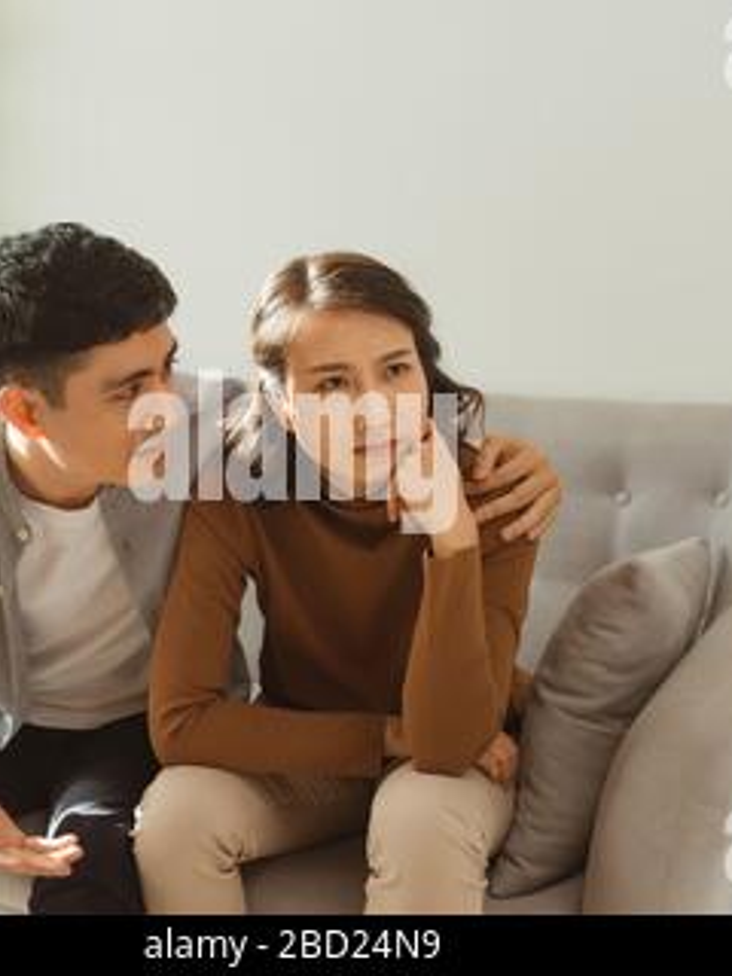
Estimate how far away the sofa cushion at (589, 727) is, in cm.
150.5
